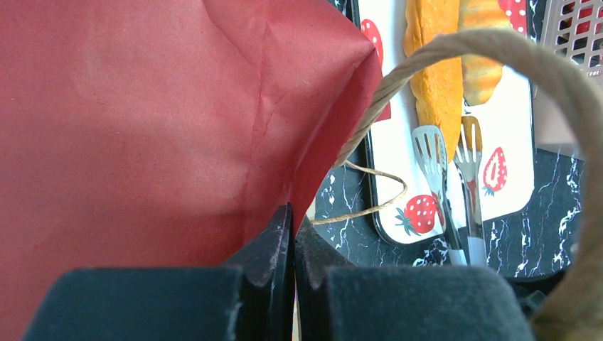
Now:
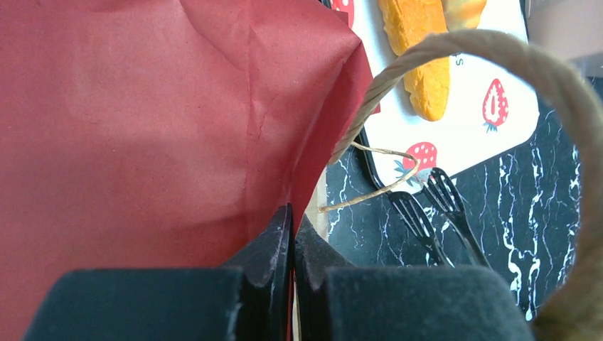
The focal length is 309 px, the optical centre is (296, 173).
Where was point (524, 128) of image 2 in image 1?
[518, 196]
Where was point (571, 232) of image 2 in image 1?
hidden
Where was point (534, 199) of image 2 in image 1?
[519, 267]
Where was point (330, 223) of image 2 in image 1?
hidden
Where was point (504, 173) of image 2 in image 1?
[495, 237]
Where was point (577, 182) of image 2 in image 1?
[560, 257]
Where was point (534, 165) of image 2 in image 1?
[523, 234]
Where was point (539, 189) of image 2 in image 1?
[525, 258]
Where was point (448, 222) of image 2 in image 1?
hidden
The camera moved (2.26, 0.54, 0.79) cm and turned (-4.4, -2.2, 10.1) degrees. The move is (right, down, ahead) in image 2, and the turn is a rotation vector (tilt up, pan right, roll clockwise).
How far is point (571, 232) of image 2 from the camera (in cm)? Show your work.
In image 1: hidden, so can't triangulate
Depth ≈ 46.5 cm
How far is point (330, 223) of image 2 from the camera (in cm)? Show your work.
In image 1: hidden, so can't triangulate
Depth ≈ 32.9 cm
